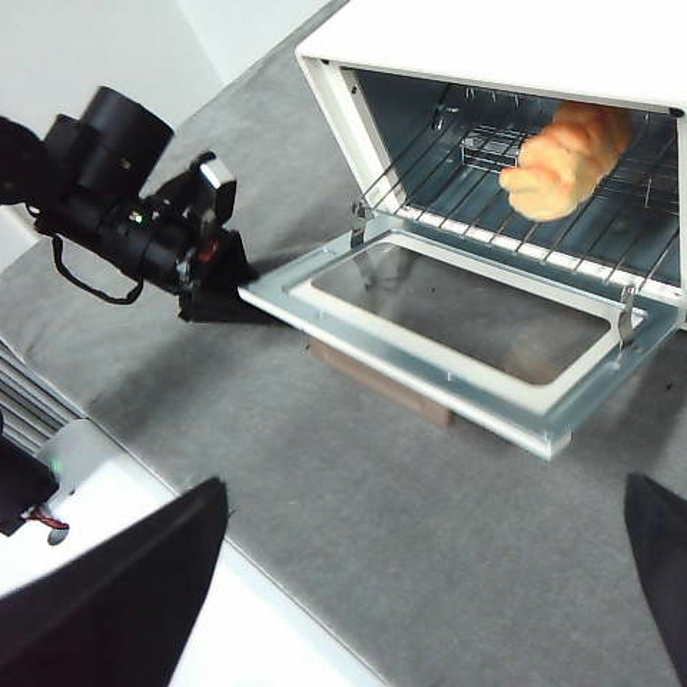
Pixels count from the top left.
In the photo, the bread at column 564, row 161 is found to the right of the gripper.
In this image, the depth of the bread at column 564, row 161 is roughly 16.7 inches.
